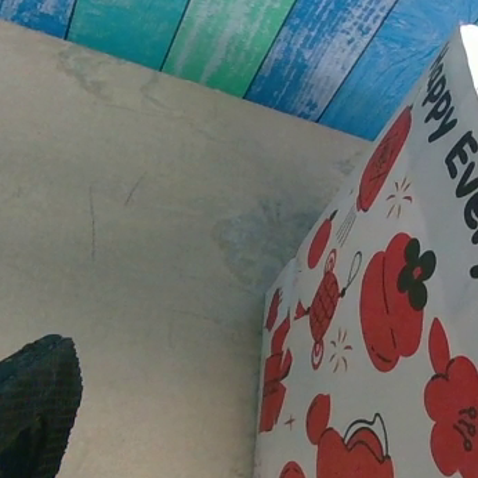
Query: Along the approach direction, how far must the gripper still advance to reach the bag @ (x=426, y=312) (centimetres)?
Result: 8.9
Query: Lateral shift needed to align the end effector with the bag @ (x=426, y=312) (centimetres)? Positive means right.
Result: +3.9
